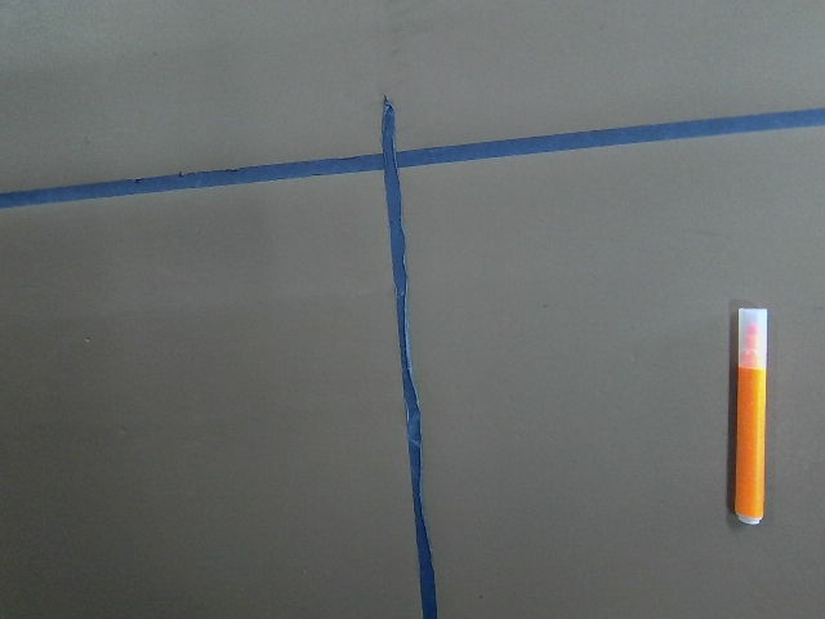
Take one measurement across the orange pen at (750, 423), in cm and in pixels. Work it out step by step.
Physical size ≈ 13.5 cm
Opposite edges: (749, 524), (753, 308)
Apparent size = √((753 - 749)² + (524 - 308)²) = 216 px
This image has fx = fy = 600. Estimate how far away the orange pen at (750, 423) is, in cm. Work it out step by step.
Distance from the camera = focal length × physical size / apparent size = 600 × 13.5 / 216 = 37.5 cm
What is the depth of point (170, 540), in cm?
40.7
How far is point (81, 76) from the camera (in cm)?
38.6
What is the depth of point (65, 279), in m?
0.40
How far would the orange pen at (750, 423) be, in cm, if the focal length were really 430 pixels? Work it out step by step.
Distance from the camera = focal length × physical size / apparent size = 430 × 13.5 / 216 = 26.9 cm
